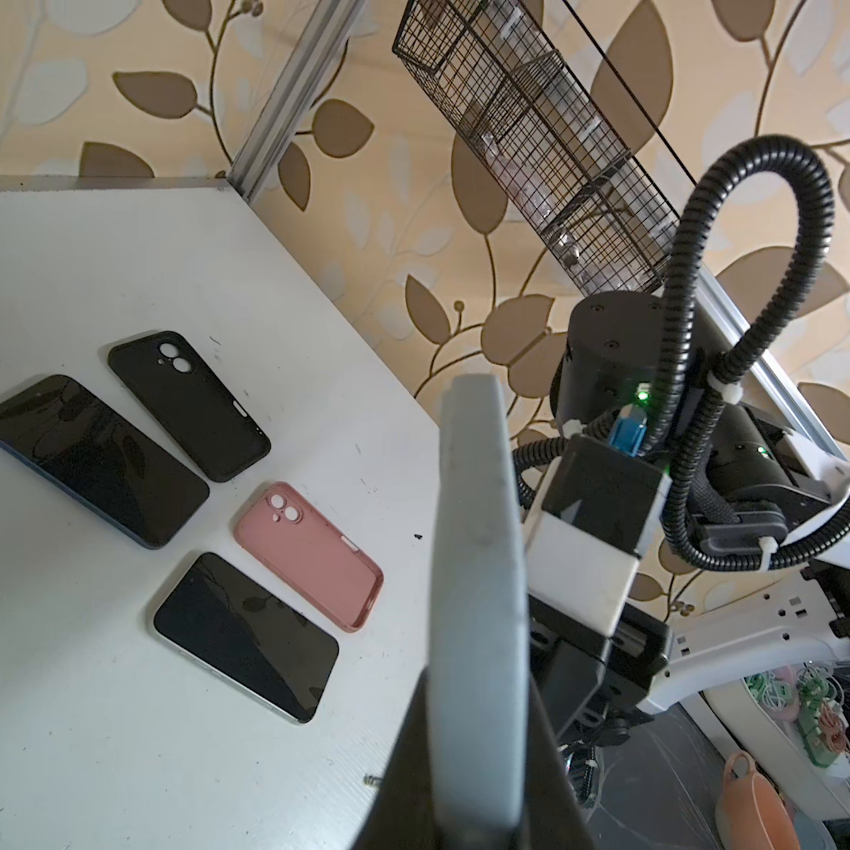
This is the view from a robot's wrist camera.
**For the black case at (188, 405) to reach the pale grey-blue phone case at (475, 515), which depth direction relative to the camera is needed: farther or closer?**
Closer.

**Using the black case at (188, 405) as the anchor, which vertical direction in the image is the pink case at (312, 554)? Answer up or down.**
Down.

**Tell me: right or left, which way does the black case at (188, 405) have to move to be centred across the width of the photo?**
Right.

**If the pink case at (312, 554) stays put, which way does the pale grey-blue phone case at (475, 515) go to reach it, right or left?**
Left.

